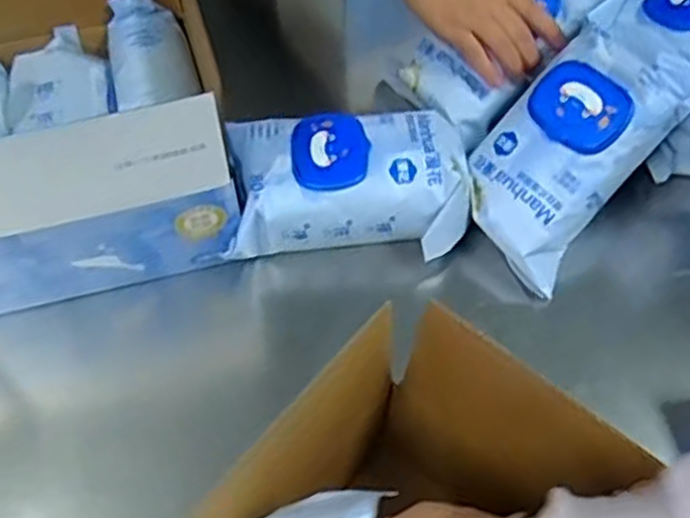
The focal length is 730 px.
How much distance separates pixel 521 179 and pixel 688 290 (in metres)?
0.275

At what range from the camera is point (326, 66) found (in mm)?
963

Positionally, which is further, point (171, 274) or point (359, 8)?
point (359, 8)

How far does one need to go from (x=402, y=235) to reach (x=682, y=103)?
25.0 cm

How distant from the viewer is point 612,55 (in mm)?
590

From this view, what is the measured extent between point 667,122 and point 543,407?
0.334 meters

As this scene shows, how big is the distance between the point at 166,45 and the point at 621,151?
38.2cm

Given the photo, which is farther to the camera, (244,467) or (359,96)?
(359,96)

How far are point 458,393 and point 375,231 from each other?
0.222 metres

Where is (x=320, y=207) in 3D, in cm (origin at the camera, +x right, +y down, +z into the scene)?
(-2.0, -4.3, 60.4)

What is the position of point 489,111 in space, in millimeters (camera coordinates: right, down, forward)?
(132, -136, 676)

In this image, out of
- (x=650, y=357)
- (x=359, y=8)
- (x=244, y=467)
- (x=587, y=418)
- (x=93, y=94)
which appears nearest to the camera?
(x=587, y=418)

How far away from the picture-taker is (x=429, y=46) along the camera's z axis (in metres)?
0.686

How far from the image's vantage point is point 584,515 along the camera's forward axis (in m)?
0.281

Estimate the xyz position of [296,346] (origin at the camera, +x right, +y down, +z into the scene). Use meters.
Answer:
(-0.051, 0.091, 0.771)

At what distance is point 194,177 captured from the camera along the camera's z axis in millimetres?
536

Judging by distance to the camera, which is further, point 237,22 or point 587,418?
point 237,22

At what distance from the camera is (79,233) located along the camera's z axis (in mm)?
557

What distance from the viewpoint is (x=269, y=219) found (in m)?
0.604

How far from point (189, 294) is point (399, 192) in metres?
0.216

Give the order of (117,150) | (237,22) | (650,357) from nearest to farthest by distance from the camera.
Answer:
1. (117,150)
2. (650,357)
3. (237,22)

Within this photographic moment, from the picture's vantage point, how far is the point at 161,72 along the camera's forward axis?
1.923 ft

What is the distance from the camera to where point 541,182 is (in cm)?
60.5
